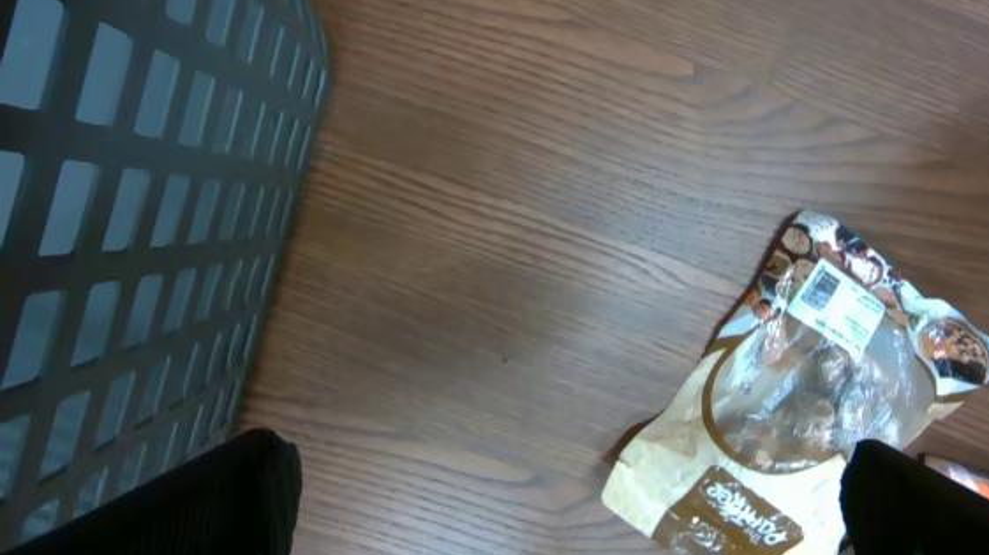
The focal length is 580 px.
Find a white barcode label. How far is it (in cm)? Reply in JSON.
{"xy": [836, 307], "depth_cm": 34.6}
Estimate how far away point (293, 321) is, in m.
0.364
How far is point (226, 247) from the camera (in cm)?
26.7
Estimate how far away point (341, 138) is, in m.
0.358
